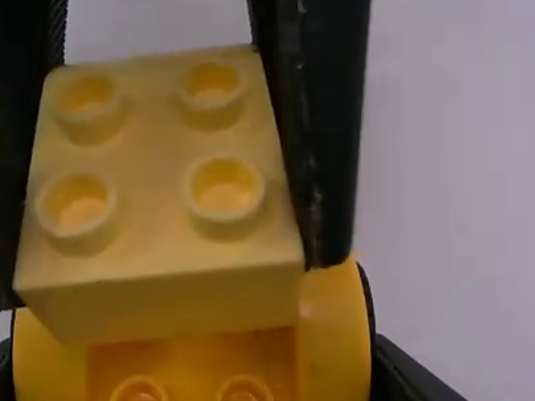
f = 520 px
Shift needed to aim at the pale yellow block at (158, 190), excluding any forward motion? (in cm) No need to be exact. 0 centimeters left and 4 centimeters up, then it's aligned.
